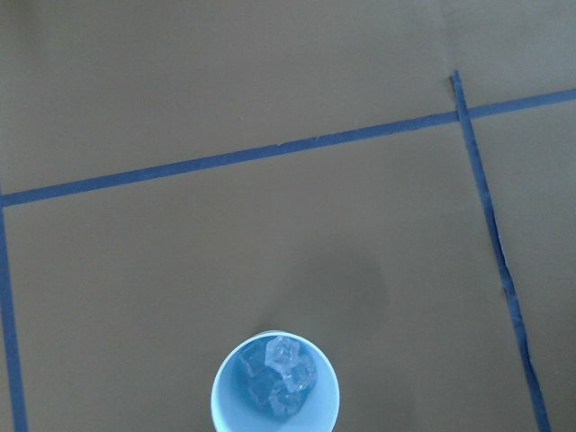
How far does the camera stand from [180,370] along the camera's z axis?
33.0 cm

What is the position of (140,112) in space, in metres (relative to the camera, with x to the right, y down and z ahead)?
(-0.125, -0.089, 0.353)

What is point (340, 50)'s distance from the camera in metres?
0.372

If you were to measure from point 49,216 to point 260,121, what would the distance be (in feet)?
0.620

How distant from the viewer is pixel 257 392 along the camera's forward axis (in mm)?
317

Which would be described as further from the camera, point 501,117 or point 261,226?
point 501,117

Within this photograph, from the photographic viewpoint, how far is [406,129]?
0.367m

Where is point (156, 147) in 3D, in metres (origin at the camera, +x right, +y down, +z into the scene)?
(-0.111, -0.060, 0.351)

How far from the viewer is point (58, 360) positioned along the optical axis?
0.325m

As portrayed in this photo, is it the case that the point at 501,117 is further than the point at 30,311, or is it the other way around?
the point at 501,117

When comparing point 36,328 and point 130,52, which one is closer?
point 36,328

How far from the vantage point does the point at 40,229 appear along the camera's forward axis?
13.23 inches

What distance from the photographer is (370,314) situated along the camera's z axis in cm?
34.5

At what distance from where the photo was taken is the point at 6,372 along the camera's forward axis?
0.321 meters

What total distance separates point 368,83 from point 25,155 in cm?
29.6

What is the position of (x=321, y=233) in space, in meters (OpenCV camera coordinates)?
(0.028, 0.013, 0.350)

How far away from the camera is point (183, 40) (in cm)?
36.4

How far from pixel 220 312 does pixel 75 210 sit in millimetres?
144

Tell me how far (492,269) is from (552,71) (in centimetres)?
19.3

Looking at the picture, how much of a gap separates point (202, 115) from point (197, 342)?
0.188 m

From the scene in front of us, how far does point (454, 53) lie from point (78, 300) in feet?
1.265
